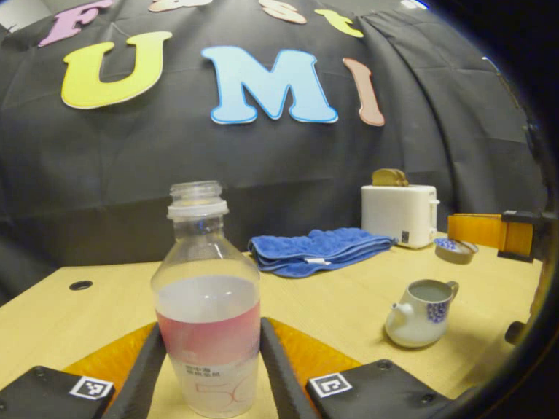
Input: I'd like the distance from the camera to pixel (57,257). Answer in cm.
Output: The camera is 42.6cm from pixel (57,257).
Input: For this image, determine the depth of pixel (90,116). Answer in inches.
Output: 17.0in, roughly.
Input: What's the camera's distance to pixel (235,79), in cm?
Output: Around 58.7cm.
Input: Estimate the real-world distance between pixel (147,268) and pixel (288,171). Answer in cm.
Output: About 50.0cm, straight-line.
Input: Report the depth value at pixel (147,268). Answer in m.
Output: Close to 0.515m.
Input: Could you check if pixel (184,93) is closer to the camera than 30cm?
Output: nope
